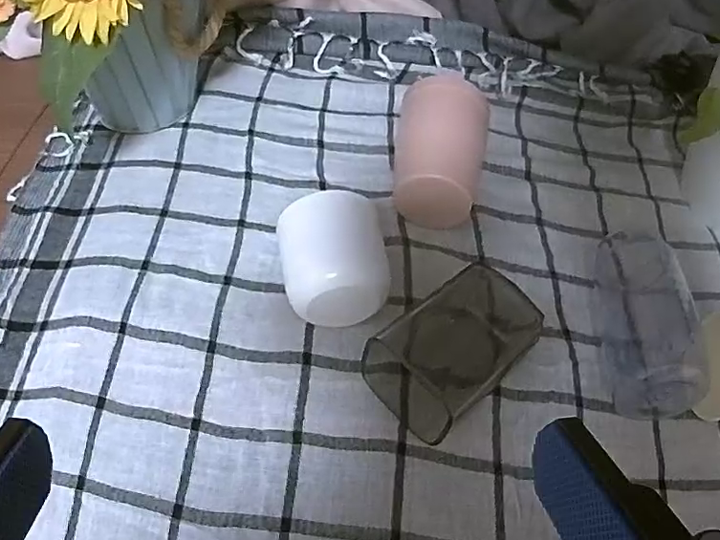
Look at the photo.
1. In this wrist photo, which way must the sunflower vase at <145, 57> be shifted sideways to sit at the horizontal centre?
right
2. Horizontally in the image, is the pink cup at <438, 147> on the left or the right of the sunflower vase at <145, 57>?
right
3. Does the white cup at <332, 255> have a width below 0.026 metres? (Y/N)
N
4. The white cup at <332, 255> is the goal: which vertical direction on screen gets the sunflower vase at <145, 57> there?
down
